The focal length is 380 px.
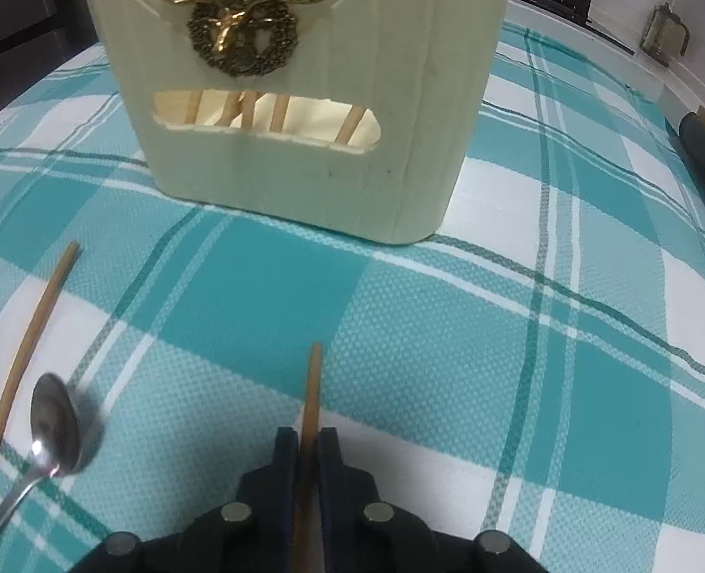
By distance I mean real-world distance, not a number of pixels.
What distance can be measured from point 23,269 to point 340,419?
18.9cm

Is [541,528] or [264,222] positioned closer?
[541,528]

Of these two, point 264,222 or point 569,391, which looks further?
point 264,222

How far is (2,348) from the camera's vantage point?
0.401 ft

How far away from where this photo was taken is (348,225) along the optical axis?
6.46 inches

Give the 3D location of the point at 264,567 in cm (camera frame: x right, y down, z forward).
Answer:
(-1.5, 5.2, 5.4)

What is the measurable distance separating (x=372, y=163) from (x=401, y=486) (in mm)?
114

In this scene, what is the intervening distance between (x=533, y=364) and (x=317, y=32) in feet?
0.474

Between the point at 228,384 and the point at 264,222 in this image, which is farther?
the point at 264,222

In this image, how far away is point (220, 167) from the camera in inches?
6.04

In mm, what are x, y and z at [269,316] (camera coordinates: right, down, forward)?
(-33, 12, 144)

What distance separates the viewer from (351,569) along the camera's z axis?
5.6 centimetres

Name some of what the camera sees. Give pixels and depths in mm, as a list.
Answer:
- cream utensil holder (286, 160): 142 mm
- wooden chopstick (312, 399): 127 mm

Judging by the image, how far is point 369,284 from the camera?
0.156m

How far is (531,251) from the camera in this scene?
177mm

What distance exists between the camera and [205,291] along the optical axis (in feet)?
0.486

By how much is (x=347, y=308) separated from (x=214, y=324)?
0.174 feet

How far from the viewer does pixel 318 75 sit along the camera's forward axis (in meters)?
0.108
